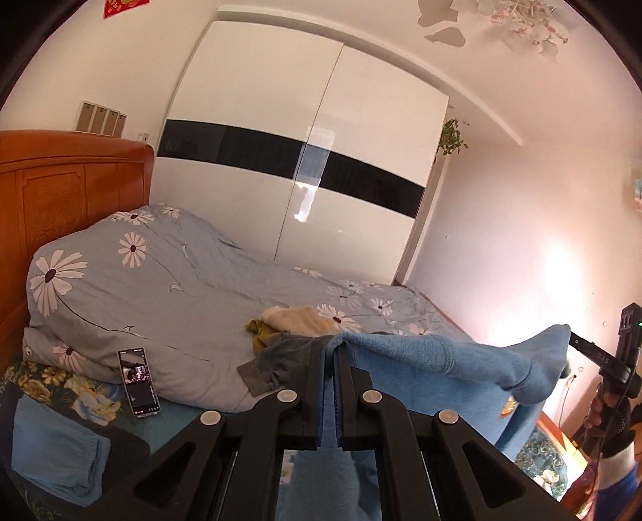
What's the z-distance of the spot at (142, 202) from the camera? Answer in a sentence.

As far as I can tell, the spot at (142, 202) is 1.06 m from the camera.

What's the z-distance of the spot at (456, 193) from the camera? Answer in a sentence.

As far as I can tell, the spot at (456, 193) is 2.65 m from the camera.

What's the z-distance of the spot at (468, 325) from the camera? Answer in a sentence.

As far as I can tell, the spot at (468, 325) is 2.34 m from the camera.

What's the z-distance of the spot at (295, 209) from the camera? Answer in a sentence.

As far as I can tell, the spot at (295, 209) is 1.67 m from the camera.

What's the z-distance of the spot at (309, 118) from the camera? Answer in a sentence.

As far as I can tell, the spot at (309, 118) is 1.41 m from the camera.

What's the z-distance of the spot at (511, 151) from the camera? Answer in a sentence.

As far as I can tell, the spot at (511, 151) is 1.79 m from the camera.

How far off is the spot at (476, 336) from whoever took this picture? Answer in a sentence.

Seen from the camera, the spot at (476, 336) lies at a depth of 2.20 m.

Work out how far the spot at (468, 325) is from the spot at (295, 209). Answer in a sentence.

The real-world distance between the spot at (468, 325) and the spot at (295, 209) is approximately 2.15 m.

